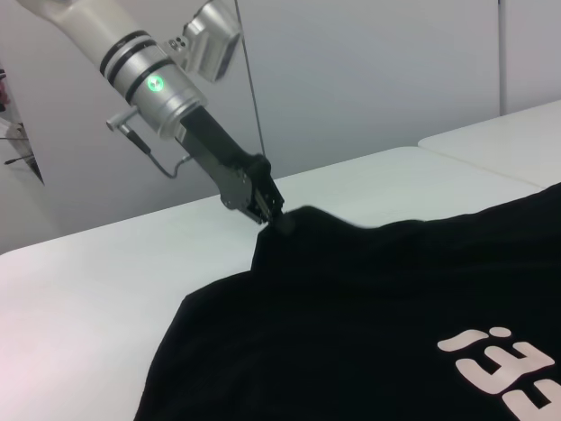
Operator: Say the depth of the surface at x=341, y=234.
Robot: 52.6 cm.
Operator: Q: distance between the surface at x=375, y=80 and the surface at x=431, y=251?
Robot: About 41.3 cm.
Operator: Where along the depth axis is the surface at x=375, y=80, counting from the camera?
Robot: Approximately 80.5 cm.
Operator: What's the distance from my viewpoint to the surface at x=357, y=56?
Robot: Maybe 78.6 cm.
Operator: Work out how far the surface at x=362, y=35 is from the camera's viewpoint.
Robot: Its depth is about 77.6 cm.
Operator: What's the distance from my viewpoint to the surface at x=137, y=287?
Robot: I'd say 52.3 cm.
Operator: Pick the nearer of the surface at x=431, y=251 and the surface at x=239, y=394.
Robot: The surface at x=239, y=394 sits closer.
